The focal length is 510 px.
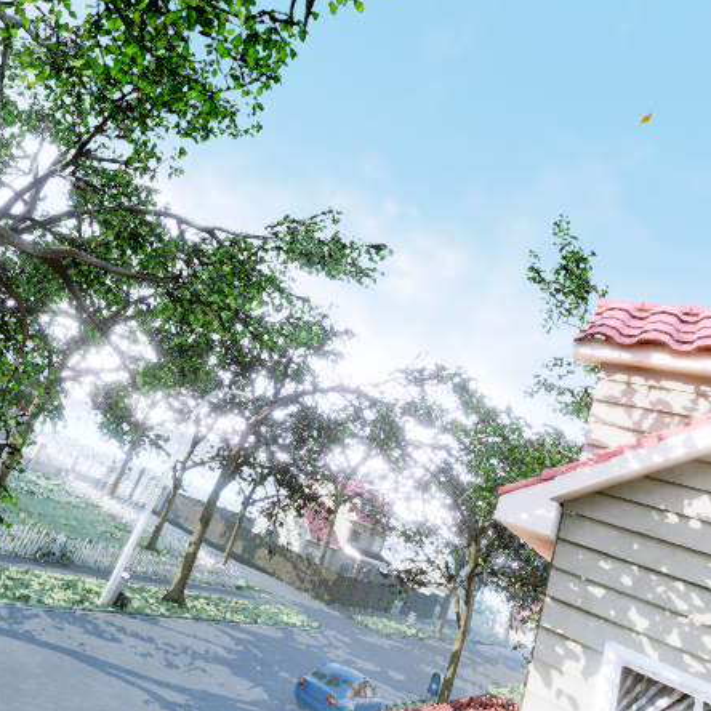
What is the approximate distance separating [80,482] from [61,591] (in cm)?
2475

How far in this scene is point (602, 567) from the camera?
186 inches

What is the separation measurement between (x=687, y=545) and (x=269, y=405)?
71.4ft

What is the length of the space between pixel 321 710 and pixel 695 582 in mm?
15345

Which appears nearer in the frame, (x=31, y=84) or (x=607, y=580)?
(x=31, y=84)

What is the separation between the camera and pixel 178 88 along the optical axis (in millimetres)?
4477

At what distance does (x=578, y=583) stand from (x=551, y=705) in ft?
3.15

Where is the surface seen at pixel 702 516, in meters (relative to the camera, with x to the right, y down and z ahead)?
(2.85, 1.30, 4.55)

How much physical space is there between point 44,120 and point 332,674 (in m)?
22.5

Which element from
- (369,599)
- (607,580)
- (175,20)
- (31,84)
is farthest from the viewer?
(369,599)

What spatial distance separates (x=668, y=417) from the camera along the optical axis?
17.7 feet

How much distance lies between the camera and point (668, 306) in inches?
263

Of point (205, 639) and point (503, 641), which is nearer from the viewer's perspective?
point (205, 639)

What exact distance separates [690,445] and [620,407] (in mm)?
1091

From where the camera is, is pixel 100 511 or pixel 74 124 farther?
pixel 100 511

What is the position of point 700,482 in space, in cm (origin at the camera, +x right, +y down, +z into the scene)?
(292, 105, 465)

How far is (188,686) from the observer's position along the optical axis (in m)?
15.3

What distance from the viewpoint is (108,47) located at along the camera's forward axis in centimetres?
641

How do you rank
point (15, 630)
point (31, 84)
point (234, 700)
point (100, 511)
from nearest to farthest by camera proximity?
point (31, 84)
point (15, 630)
point (234, 700)
point (100, 511)

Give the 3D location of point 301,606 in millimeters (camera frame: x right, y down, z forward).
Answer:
(-3683, 16141, 34618)

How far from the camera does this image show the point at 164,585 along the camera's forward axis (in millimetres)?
24335

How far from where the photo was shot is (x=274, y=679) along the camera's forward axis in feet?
62.3

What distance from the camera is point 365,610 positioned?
43961 millimetres
